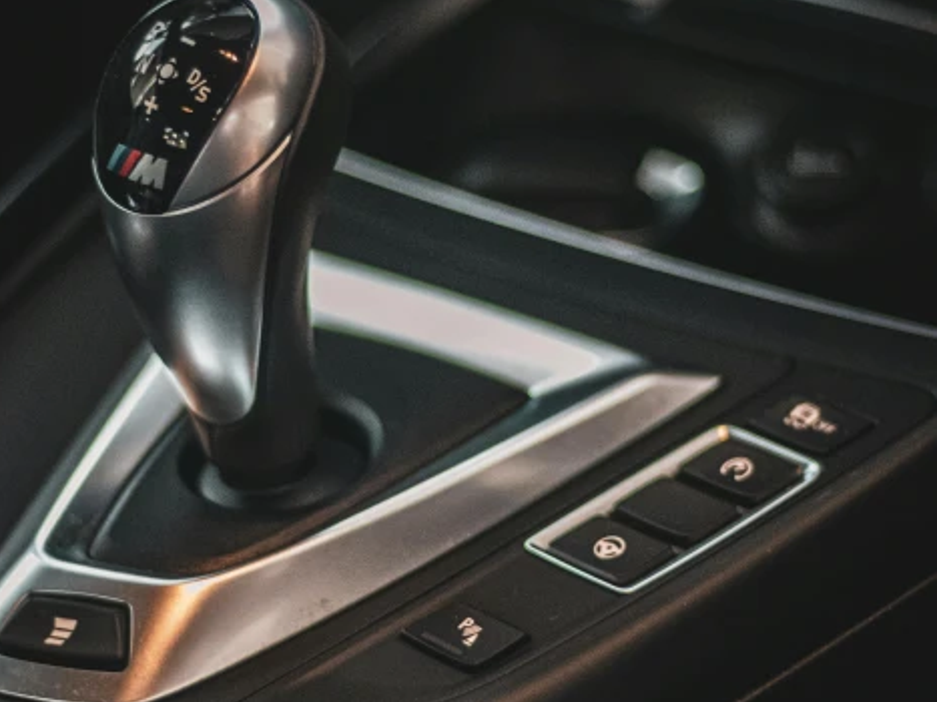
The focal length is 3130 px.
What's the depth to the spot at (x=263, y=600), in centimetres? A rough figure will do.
68 centimetres
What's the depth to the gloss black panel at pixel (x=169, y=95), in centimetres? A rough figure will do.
64 centimetres
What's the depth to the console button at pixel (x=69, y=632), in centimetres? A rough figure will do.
67 centimetres
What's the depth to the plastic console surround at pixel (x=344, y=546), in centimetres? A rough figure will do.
69 centimetres
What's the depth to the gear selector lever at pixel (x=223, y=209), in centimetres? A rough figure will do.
65 centimetres
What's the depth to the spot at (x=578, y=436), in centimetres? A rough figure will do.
72 centimetres
